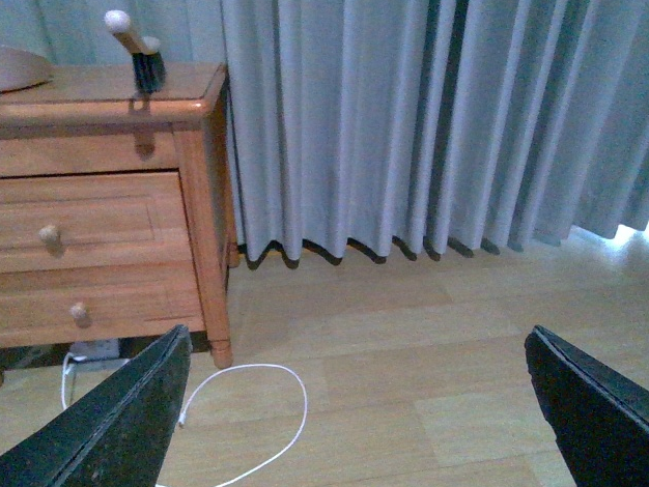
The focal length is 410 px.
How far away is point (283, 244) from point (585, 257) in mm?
893

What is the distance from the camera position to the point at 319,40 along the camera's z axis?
2.773 feet

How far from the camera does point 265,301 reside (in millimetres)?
1053

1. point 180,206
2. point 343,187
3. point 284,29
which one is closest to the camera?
point 180,206

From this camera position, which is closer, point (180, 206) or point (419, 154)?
point (180, 206)

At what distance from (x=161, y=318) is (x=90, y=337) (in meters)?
0.124

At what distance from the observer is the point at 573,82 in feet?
2.994

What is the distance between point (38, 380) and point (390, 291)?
797mm

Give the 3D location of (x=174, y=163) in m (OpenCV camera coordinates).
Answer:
(-0.207, -0.111, 0.568)

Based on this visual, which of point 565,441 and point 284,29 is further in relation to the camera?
point 284,29

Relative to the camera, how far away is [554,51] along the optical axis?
2.880 feet

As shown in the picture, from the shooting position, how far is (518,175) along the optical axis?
3.342 ft

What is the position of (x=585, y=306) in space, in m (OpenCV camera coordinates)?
(0.657, 0.158, 1.035)

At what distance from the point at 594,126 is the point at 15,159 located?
1.124m

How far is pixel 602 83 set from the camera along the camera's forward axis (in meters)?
0.909

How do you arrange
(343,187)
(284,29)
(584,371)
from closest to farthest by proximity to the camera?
1. (584,371)
2. (284,29)
3. (343,187)

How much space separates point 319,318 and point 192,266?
0.426m

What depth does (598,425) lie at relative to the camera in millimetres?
77

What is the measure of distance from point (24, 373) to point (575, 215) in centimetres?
141.3

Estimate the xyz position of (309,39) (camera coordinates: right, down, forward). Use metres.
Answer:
(-0.031, -0.416, 0.842)

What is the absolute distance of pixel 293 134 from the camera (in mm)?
886

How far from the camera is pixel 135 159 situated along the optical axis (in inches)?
21.96
